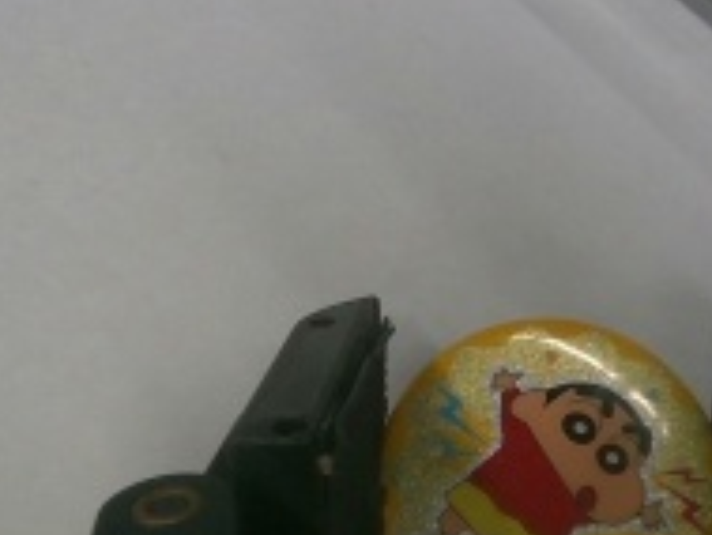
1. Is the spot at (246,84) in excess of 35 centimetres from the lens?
no
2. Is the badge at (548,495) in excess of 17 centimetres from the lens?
no
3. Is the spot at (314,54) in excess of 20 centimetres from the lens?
no
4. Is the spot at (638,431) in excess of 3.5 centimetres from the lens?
yes
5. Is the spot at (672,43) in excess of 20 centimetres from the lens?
no
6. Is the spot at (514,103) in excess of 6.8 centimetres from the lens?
yes
